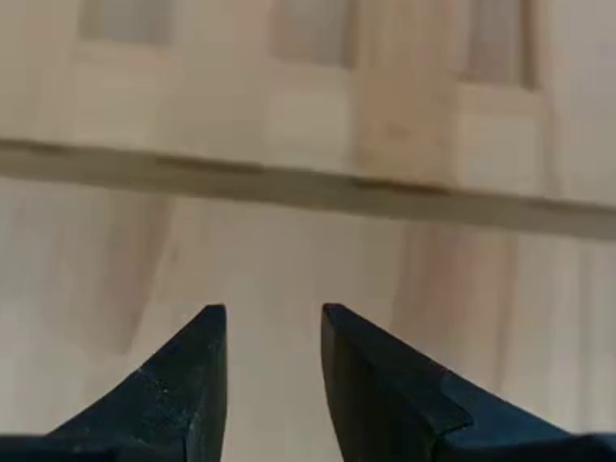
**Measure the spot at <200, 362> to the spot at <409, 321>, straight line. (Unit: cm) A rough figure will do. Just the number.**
18

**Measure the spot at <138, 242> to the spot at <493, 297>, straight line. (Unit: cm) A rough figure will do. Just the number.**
16

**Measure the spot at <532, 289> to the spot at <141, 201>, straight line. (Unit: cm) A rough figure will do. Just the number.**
18

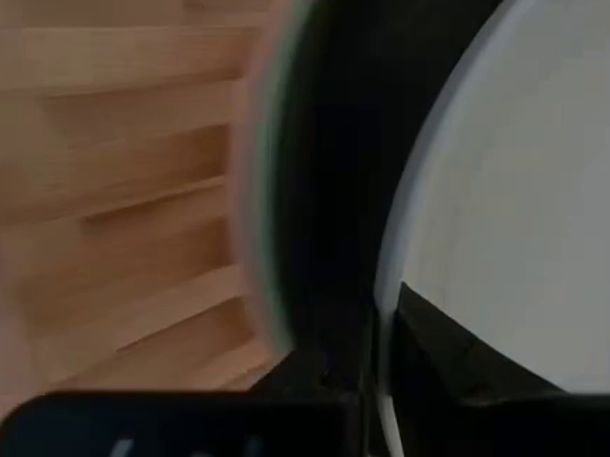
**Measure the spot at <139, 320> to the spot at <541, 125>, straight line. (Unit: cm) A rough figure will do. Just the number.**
12

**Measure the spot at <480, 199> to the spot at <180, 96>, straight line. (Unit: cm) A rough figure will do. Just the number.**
9

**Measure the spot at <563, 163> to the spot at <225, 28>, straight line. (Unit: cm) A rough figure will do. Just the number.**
11

